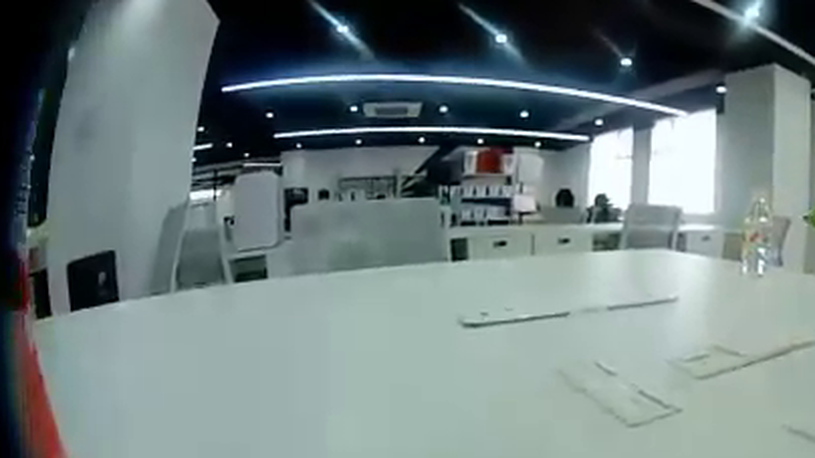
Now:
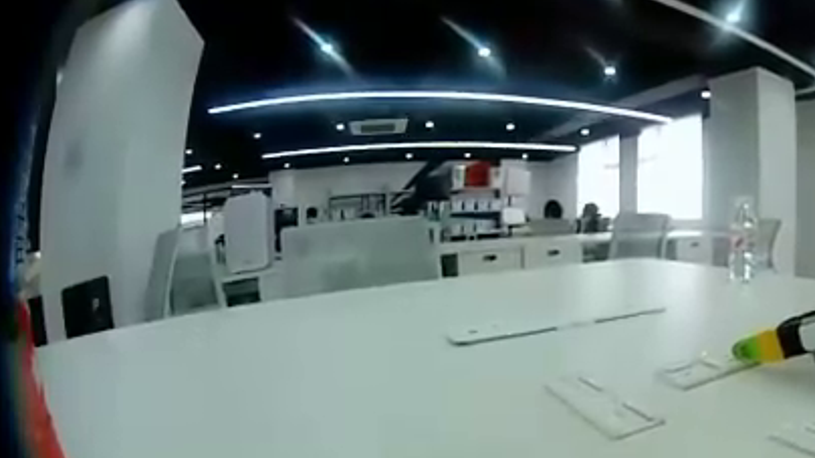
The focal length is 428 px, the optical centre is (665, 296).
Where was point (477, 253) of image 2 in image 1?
[487, 238]
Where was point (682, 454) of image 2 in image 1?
[699, 443]
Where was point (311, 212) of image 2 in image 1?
[322, 194]
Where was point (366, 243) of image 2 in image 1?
[376, 224]
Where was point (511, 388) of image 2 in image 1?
[523, 371]
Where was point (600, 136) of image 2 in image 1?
[613, 127]
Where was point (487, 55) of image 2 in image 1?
[503, 42]
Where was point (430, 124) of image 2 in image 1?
[444, 108]
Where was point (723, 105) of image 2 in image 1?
[738, 101]
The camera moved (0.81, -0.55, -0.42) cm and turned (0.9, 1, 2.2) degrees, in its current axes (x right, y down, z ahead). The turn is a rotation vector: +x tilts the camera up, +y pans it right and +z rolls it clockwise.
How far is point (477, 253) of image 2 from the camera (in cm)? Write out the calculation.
Match in image 1: (487, 238)
Lens distortion: too large to triangulate
Estimated depth: about 219.4 cm
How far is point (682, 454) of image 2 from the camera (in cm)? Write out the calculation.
Match in image 1: (699, 443)
Lens distortion: too large to triangulate
Estimated depth: about 23.2 cm
